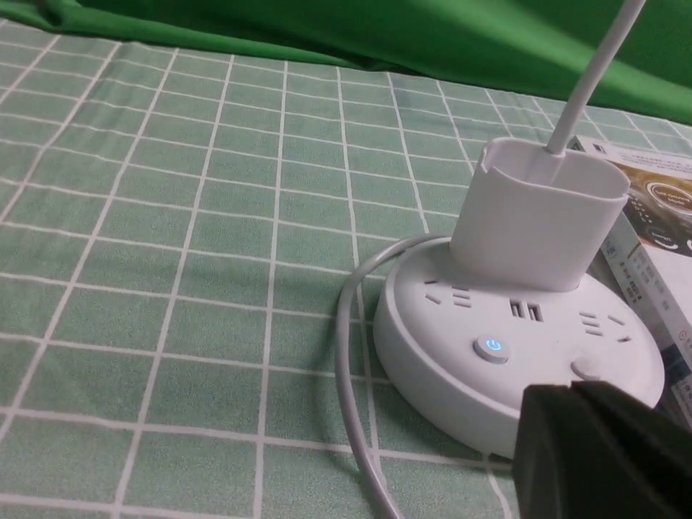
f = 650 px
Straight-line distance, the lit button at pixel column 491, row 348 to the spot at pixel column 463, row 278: 52 millimeters.
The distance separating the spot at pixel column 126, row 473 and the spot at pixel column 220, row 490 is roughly 35 millimeters.
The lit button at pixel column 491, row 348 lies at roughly 284 millimeters from the camera.
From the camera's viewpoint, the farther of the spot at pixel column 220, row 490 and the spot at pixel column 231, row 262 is the spot at pixel column 231, row 262.
